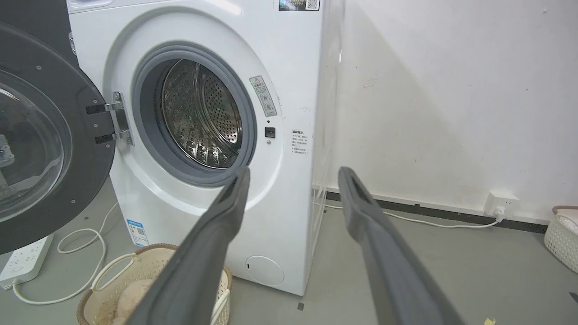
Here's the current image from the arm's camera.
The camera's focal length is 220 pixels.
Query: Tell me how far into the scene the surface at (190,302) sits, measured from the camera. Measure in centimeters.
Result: Looks like 5.5 cm.
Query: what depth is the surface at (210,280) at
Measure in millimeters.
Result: 66 mm.
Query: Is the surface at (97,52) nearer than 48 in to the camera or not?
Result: yes
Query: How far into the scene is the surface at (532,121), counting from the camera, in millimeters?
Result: Depth: 718 mm.
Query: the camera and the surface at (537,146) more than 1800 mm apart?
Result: no
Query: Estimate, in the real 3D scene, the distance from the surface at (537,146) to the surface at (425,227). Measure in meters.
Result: Roughly 0.477 m in a straight line.
